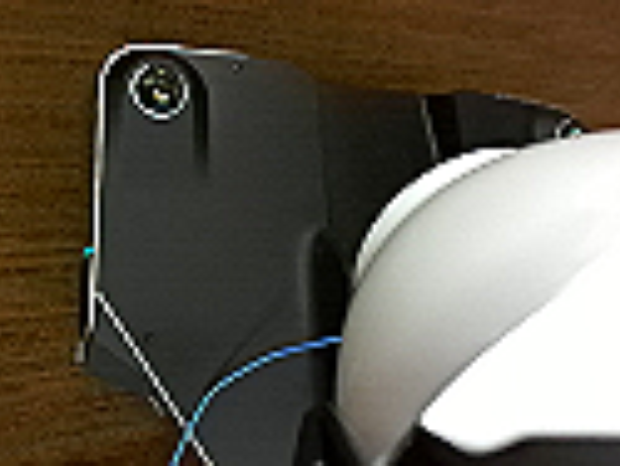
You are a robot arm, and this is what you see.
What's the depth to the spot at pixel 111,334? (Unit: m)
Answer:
0.378 m
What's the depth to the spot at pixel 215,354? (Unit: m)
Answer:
0.399 m
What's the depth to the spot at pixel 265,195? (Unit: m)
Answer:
0.452 m
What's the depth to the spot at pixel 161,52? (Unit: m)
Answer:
0.441 m
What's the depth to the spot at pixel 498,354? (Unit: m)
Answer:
0.119 m
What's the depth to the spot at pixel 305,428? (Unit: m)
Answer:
0.153 m
